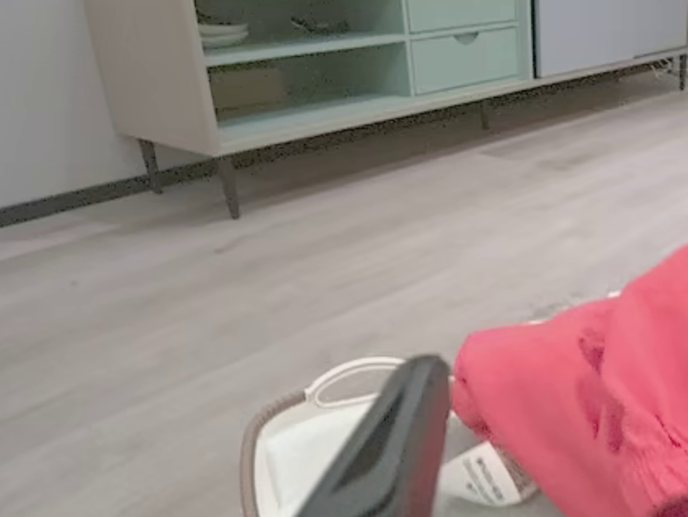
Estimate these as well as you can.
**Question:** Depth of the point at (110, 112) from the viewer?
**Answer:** approx. 205.8 cm

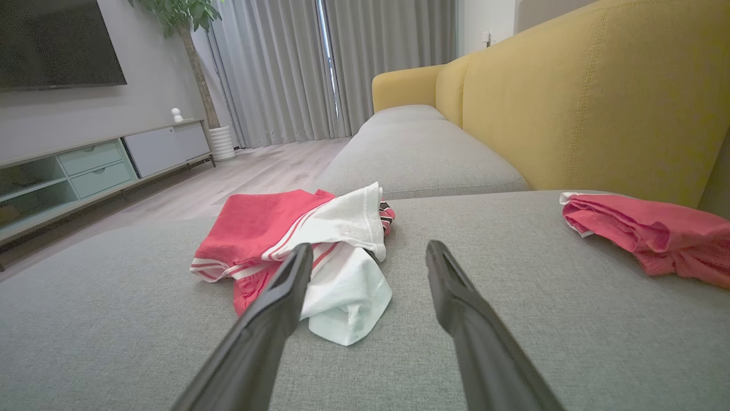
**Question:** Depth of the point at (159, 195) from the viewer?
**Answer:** approx. 221.1 cm

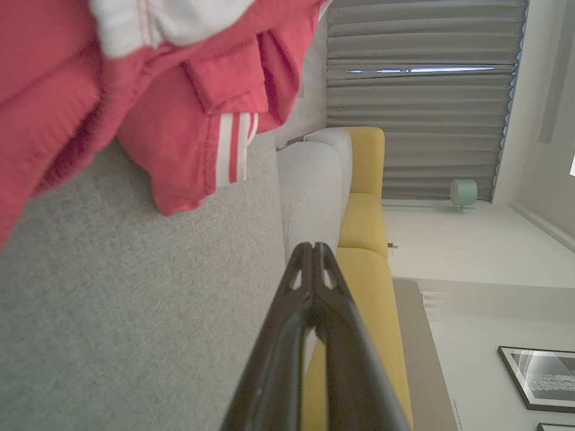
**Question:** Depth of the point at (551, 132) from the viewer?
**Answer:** approx. 269.9 cm

